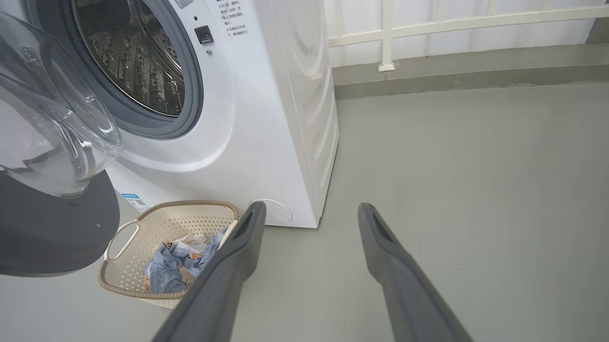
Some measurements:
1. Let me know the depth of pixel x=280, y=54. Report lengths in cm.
Roughly 34.1 cm
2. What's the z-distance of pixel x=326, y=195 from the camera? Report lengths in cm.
Roughly 63.3 cm
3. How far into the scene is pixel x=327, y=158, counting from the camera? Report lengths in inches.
Roughly 25.3 in
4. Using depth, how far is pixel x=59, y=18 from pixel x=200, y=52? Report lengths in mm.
Roughly 306 mm
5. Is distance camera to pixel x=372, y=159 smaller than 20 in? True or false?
False
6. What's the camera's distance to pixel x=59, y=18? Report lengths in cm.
Roughly 39.0 cm
